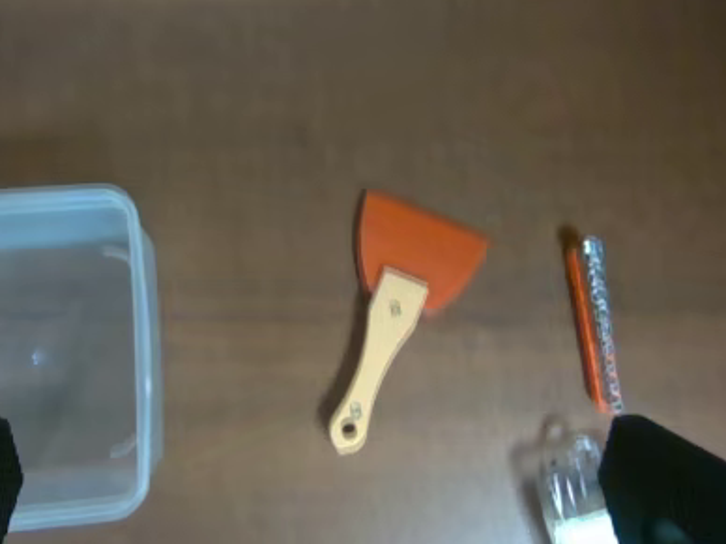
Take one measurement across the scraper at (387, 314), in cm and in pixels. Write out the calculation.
Real size ≈ 18.0 cm
Edges: (334, 445), (429, 213)
Size in pixels = sqrt((429 - 334)^2 + (445 - 213)^2) = 251 px
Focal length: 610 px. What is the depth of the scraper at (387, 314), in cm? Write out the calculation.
Depth = focal length * real size / size in pixels = 610 * 18.0 / 251 = 43.7 cm
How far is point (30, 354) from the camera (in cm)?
43.7
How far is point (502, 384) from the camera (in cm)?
44.0
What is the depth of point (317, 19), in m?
0.496
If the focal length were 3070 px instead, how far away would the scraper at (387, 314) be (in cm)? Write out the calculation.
Depth = focal length * real size / size in pixels = 3070 * 18.0 / 251 = 220.2 cm
